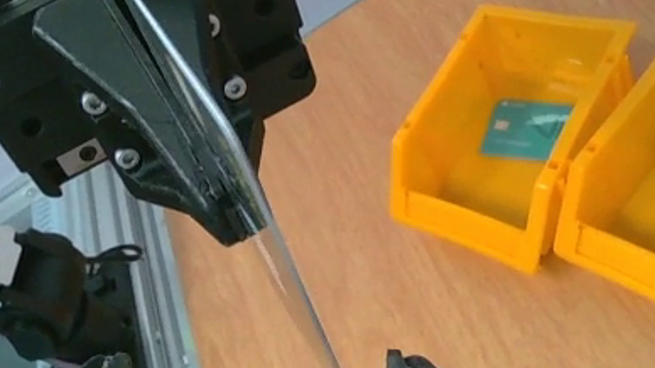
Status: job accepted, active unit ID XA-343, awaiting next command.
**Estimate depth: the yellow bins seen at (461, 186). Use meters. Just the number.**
0.53

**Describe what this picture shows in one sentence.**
A black gripper holding a clear, shiny-edged item hangs over a wooden surface, with two yellow bins to the right, one of which has a teal card inside.

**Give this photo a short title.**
Gripper beside yellow bins

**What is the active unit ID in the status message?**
The active unit ID is XA-343.

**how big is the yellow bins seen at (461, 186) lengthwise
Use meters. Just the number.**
0.18

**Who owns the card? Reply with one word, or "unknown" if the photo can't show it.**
Unknown

